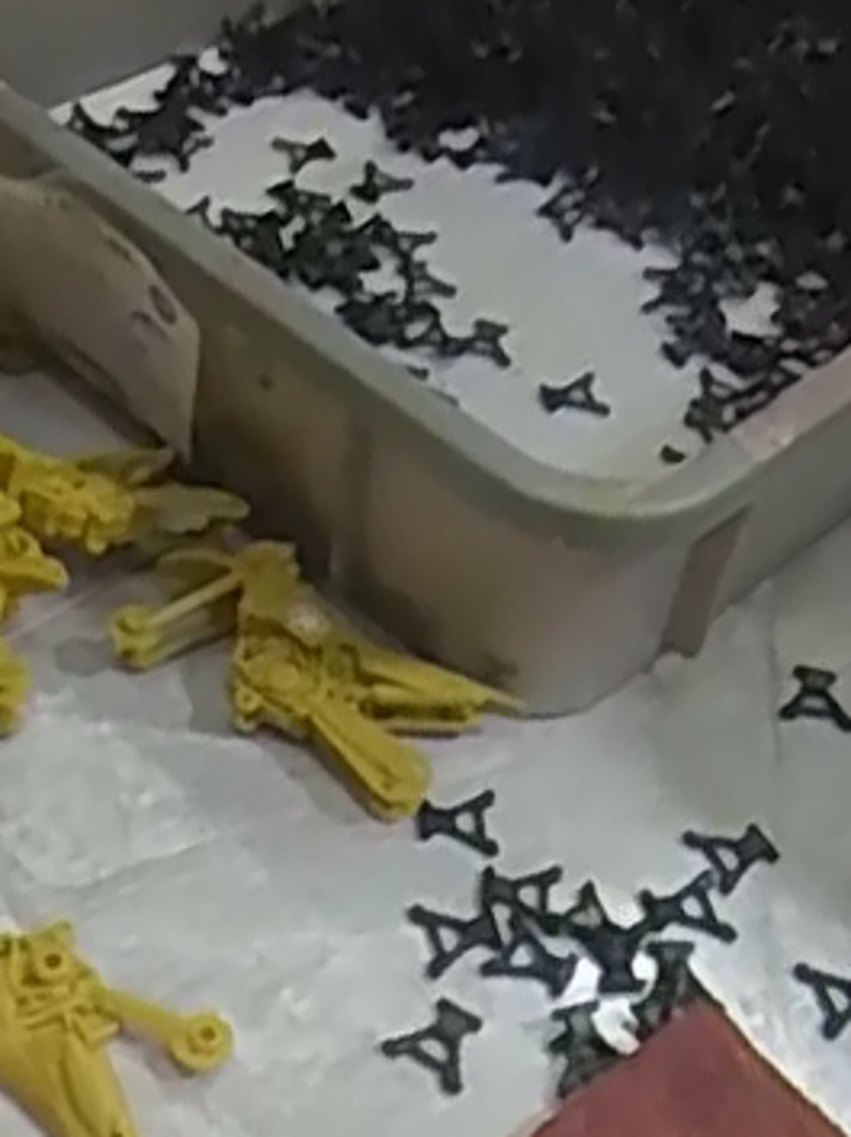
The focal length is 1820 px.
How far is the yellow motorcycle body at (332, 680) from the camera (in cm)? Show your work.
Endpoints: (163, 555), (460, 732)
True span ~ 9.5 cm
Span in the image = sqrt((460 - 163)**2 + (732 - 555)**2) = 346 px
Depth = focal length * true span / span in the image = 1820 * 9.5 / 346 = 50.0 cm
